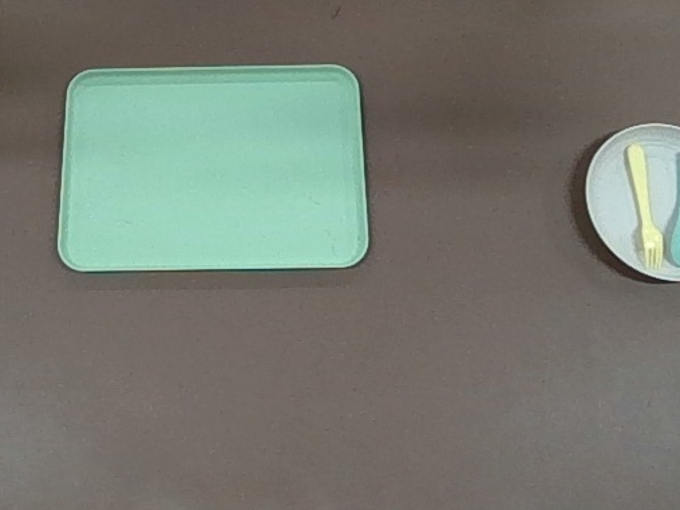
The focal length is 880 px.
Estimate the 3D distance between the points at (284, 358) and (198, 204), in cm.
21.4
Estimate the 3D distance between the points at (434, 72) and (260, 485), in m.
0.560
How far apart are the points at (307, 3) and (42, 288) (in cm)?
51.4
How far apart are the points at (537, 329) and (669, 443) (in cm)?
18.4
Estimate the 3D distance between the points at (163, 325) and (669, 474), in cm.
59.6
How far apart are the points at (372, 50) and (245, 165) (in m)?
0.238
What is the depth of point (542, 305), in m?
1.056
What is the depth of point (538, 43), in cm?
118.2
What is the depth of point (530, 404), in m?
1.015
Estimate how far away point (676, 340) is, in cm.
104.0
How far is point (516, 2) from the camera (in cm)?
120.3
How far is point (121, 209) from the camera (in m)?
1.107
